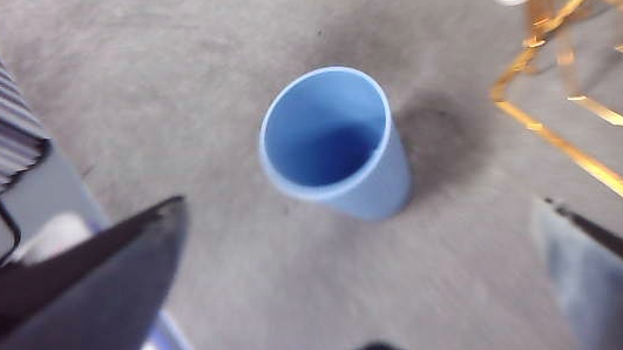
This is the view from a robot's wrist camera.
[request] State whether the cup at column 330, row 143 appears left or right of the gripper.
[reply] left
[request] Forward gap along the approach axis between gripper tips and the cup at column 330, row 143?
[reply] 22.8 centimetres
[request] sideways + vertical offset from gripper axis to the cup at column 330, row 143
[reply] 2.9 centimetres to the left and 8.9 centimetres down
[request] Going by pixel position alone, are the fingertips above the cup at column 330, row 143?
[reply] no
